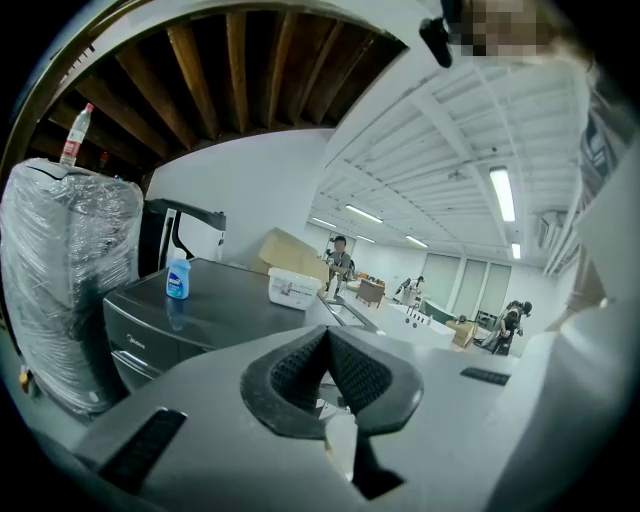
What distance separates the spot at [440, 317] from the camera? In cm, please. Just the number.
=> 341.4
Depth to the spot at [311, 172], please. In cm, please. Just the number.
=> 160.8
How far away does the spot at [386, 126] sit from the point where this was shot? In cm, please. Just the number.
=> 132.8
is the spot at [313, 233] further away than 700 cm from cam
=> no
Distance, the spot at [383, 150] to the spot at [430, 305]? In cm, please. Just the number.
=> 452.1
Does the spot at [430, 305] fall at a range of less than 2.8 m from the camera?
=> no
